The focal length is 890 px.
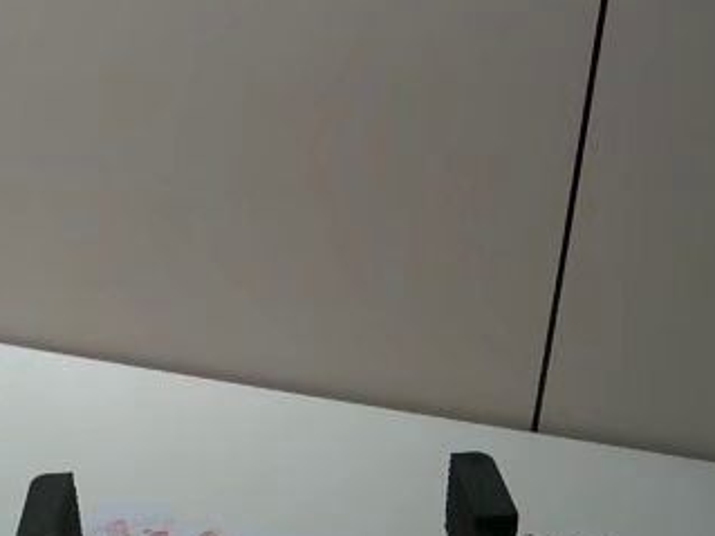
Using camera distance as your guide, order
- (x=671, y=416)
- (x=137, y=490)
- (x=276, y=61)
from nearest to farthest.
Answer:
(x=137, y=490), (x=276, y=61), (x=671, y=416)

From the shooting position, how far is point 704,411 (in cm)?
63.7

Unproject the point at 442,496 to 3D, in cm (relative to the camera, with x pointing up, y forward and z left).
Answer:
(-14.7, 58.0, -5.3)

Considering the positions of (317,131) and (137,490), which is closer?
(137,490)

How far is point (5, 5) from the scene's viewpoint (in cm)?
61.9

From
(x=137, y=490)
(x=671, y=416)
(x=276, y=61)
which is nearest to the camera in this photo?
(x=137, y=490)

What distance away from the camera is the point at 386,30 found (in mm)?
579

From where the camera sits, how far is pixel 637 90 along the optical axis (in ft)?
1.85

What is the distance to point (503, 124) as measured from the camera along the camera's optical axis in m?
0.59

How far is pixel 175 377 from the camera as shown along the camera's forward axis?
0.69 m

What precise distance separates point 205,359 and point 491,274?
0.773 feet

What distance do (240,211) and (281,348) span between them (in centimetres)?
11.3

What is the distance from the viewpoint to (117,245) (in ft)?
2.22

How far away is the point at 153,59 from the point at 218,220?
0.415 feet

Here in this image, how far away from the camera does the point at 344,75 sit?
1.949 ft

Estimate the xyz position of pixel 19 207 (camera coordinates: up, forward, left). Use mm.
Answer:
(49, 681, 271)

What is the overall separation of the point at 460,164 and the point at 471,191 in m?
0.02

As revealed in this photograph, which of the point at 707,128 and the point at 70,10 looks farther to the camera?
the point at 70,10

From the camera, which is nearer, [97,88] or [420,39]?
[420,39]

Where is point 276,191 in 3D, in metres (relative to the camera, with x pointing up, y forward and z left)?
(0.055, 0.635, 0.059)

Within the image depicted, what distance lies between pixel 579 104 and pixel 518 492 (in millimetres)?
251

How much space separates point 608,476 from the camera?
24.30 inches

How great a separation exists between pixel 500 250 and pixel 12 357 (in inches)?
15.62
